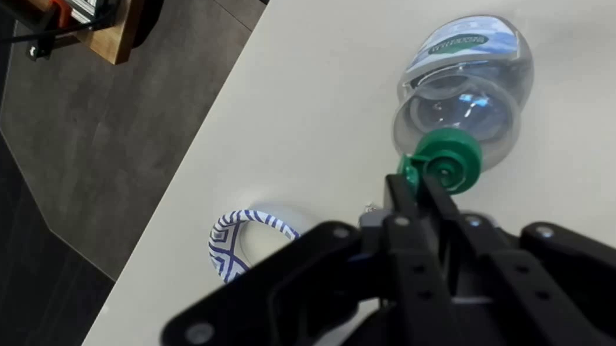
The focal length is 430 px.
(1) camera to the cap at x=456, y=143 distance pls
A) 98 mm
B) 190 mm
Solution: B
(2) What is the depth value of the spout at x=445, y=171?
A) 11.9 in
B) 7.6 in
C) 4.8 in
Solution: B
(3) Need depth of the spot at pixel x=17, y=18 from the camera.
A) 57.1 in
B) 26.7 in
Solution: B
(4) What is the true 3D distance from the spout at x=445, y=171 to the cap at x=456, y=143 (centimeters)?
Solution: 1.4 cm
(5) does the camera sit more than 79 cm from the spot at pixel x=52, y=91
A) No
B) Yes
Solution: B
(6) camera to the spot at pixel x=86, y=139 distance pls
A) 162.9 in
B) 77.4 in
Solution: B
